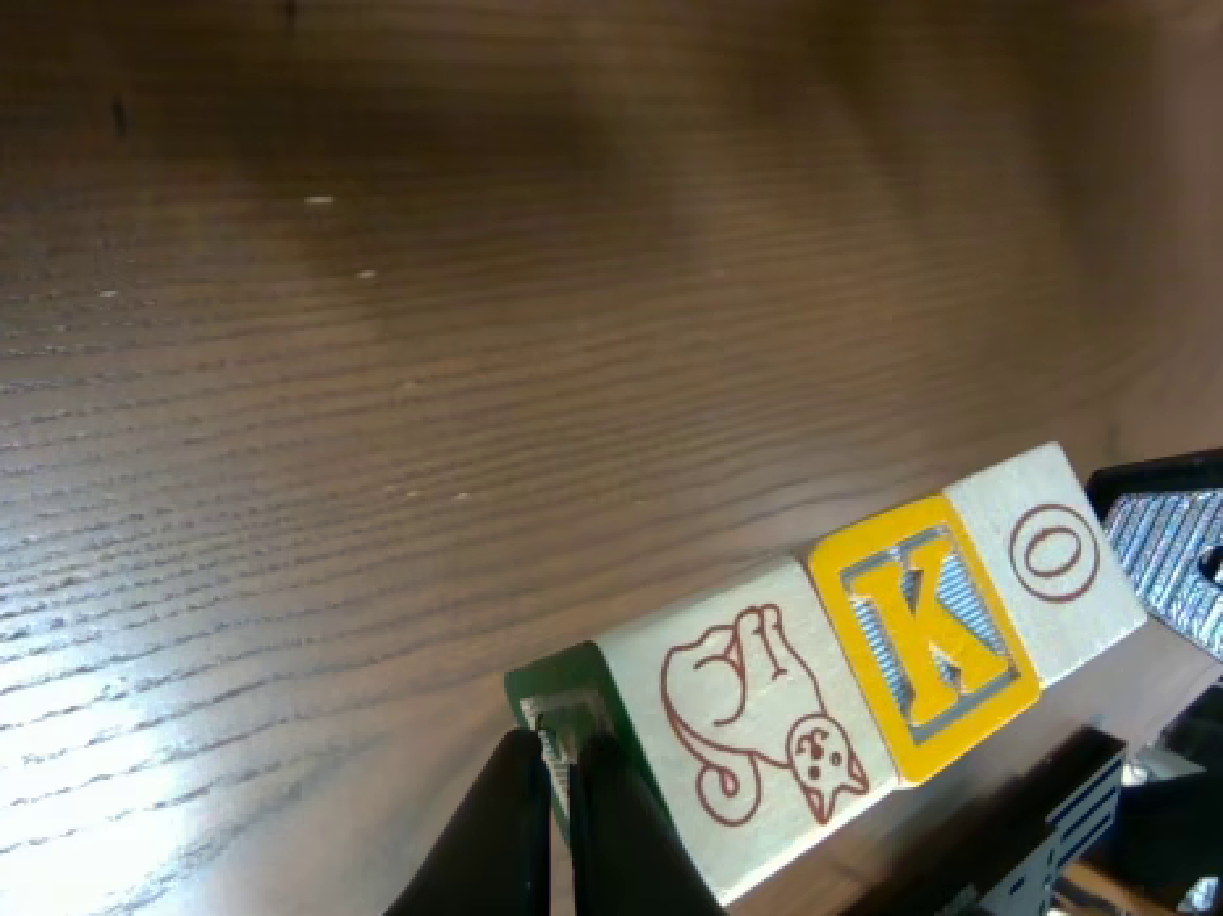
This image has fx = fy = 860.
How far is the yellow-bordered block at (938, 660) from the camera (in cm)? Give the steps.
Actual size ≈ 2.9 cm
Opposite edges: (871, 518), (977, 741)
Apparent size = √((977 - 871)² + (741 - 518)²) = 247 px
Distance from the camera = focal length × actual size / apparent size = 860 × 2.9 / 247 = 10.1 cm
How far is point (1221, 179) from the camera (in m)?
0.436
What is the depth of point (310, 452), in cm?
18.1
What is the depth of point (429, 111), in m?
0.179
